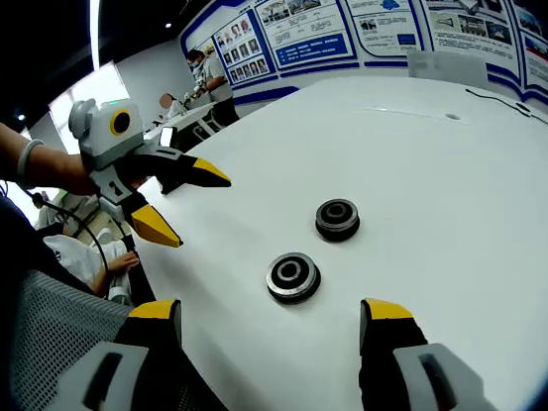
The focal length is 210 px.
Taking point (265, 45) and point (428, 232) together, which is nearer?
point (428, 232)

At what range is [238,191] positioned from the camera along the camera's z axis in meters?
0.324

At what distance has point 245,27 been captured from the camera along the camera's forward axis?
7.150 feet

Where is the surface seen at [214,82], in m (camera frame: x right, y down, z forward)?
(-0.632, -1.317, 1.908)

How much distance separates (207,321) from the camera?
0.538 feet

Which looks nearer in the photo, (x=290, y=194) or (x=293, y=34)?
(x=290, y=194)

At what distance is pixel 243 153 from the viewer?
44.6cm

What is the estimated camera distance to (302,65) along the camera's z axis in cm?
220.5

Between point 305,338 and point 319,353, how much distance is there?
17 mm

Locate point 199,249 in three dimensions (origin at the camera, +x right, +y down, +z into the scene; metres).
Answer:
(-0.092, 0.054, 0.246)

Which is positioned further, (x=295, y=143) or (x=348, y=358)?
(x=295, y=143)

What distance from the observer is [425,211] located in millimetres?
179

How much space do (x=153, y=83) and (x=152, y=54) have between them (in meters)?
0.692

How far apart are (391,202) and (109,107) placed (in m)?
0.317

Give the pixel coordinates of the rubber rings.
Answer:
(323, 223)

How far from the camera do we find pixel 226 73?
3.116 m

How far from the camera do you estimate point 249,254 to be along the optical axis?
216 millimetres

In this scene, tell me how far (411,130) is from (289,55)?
8.479 ft
